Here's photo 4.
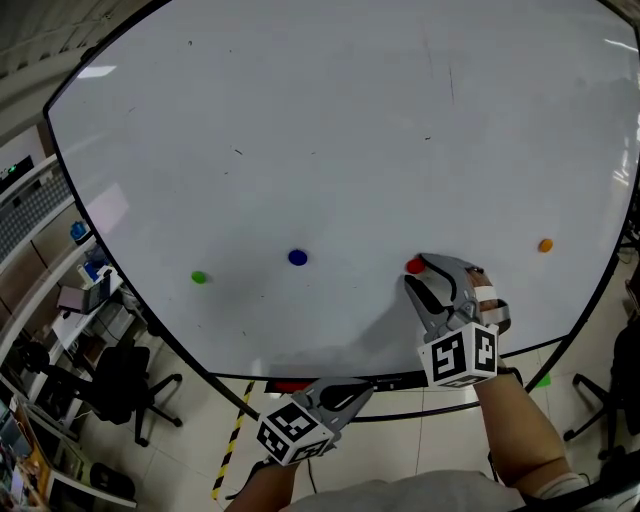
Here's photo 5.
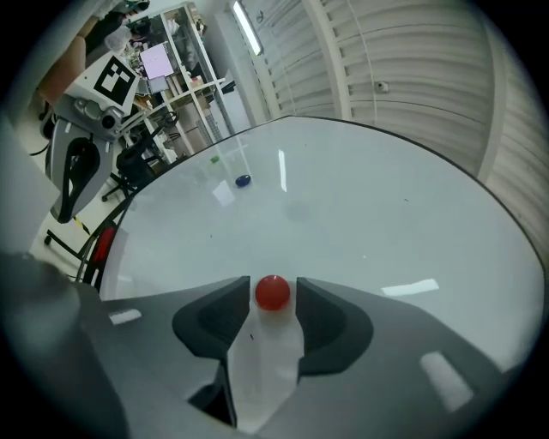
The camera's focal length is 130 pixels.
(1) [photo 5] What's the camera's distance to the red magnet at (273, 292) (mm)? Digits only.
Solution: 102
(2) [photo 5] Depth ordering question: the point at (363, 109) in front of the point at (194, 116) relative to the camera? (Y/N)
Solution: Y
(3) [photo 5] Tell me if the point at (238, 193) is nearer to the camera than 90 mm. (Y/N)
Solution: N
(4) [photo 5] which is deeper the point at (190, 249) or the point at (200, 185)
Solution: point at (200, 185)
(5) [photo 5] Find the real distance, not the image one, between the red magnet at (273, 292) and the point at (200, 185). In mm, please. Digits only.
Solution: 278
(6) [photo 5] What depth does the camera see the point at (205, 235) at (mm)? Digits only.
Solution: 169
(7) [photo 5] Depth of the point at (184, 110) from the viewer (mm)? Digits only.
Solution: 2097
